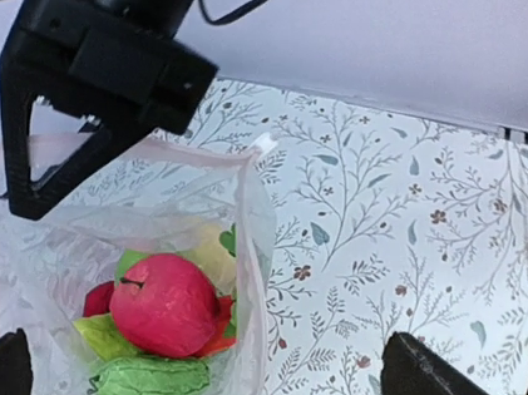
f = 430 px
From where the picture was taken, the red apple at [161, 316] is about 30.4 centimetres away.
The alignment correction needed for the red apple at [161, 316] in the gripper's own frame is 3.4 centimetres to the left and 16.0 centimetres down.
